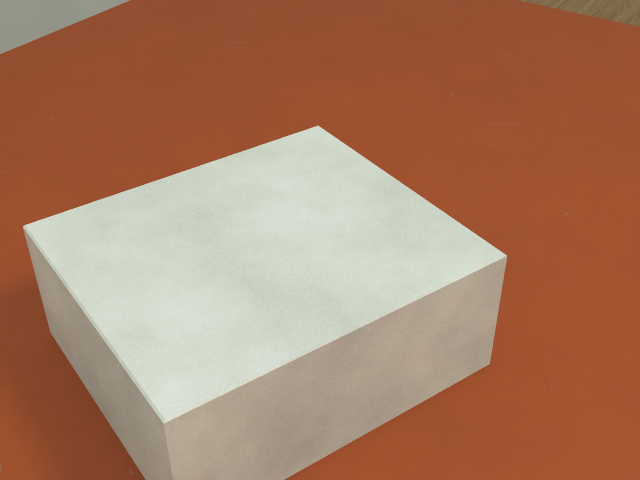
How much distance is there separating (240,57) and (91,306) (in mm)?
323

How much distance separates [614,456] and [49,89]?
39.5cm

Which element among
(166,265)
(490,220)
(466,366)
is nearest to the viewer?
(166,265)

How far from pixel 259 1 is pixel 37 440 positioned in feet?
1.422

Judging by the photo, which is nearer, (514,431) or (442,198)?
(514,431)

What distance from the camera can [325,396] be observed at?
0.273m

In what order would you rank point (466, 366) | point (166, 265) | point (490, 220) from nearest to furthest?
point (166, 265), point (466, 366), point (490, 220)

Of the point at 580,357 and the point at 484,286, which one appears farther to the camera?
the point at 580,357

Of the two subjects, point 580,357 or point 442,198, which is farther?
point 442,198

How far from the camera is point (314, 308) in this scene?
272 mm

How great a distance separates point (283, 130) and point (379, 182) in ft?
0.521

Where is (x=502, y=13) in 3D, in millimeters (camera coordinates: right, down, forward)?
(136, -168, 623)

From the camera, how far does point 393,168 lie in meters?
0.447

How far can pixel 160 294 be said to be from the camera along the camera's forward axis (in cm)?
27.8

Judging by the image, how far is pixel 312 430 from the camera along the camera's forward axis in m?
0.279

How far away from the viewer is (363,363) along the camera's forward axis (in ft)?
0.908

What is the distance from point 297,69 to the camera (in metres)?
0.546

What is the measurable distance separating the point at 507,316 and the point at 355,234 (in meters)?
0.087

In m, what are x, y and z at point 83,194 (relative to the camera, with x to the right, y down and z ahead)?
(-0.120, -0.023, 0.427)

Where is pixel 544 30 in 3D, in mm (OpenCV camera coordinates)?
(160, -149, 597)

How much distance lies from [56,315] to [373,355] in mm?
124

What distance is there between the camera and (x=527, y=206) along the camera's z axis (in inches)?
16.42

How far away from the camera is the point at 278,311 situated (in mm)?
271
